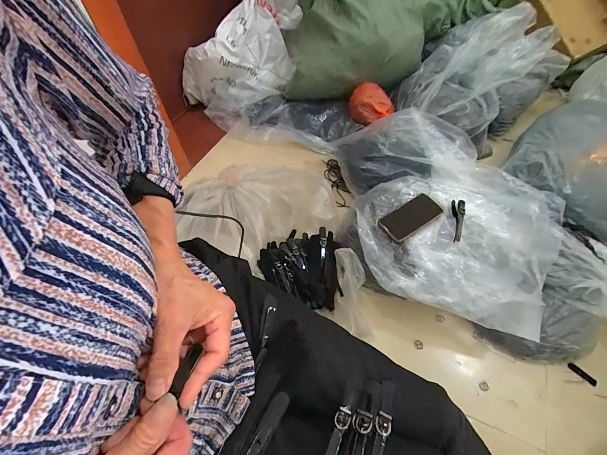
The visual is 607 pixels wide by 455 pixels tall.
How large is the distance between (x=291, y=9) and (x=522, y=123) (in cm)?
121.3

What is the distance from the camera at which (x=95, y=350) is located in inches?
5.88

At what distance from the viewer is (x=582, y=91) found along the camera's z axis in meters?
1.313

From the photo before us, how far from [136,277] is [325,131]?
103.4 cm

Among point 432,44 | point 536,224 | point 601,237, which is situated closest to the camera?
point 536,224

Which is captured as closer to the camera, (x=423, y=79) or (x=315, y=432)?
(x=315, y=432)

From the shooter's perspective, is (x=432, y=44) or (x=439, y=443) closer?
(x=439, y=443)

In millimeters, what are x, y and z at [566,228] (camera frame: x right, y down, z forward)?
(786, 4, 830)

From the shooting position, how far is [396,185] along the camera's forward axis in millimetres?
791

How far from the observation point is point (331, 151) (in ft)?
3.405

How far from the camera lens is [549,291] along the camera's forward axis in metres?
0.685

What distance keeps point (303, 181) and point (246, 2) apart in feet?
2.443

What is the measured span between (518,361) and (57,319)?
2.974ft

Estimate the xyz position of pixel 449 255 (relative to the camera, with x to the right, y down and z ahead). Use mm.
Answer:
(335, 64, 638)

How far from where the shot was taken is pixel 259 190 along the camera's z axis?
858mm

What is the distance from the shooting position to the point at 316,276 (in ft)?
2.361

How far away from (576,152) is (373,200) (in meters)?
0.786

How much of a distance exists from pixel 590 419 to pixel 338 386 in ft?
2.349

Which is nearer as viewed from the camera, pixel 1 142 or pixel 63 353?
pixel 1 142

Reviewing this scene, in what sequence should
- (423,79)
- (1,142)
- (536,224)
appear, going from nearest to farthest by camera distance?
1. (1,142)
2. (536,224)
3. (423,79)

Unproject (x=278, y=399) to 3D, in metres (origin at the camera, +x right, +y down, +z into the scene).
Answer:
(-0.030, 0.201, 0.324)

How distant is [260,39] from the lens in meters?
1.136

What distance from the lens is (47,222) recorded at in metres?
0.125
